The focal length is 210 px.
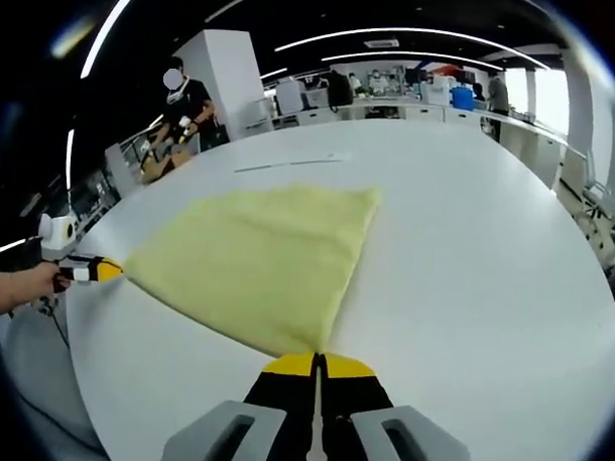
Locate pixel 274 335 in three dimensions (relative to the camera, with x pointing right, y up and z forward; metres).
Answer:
(-0.022, -0.069, 0.127)

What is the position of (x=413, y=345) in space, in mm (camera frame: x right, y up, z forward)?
(65, -68, 104)

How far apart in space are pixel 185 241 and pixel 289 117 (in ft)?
7.550

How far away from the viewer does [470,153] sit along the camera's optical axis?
349 millimetres

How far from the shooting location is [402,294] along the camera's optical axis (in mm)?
137

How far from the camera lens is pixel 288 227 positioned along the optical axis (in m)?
0.222

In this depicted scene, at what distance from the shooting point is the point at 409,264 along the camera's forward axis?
0.157 m

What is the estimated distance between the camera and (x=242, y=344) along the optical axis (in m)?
0.130

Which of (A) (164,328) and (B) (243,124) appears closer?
(A) (164,328)

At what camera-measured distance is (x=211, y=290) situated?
175 millimetres

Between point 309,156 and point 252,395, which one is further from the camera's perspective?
point 309,156

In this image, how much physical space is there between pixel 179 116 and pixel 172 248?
1.475m

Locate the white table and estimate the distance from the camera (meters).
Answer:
(487,253), 0.141 meters

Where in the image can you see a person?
(186, 112)

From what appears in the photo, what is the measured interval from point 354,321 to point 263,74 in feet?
20.911

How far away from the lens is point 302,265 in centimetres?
17.3

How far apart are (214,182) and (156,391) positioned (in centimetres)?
48.2

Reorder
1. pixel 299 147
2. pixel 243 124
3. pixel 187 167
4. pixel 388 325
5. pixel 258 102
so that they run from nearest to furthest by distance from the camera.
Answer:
pixel 388 325
pixel 299 147
pixel 187 167
pixel 258 102
pixel 243 124

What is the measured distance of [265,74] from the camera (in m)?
4.605
